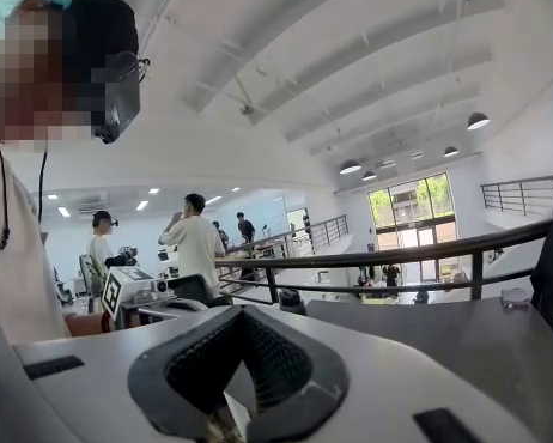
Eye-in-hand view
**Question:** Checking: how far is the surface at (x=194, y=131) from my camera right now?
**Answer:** 260.8 cm.

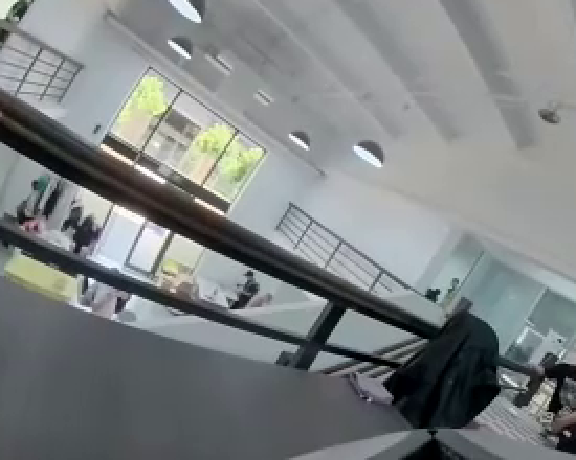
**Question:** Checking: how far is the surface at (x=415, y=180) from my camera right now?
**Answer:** 488.3 cm.

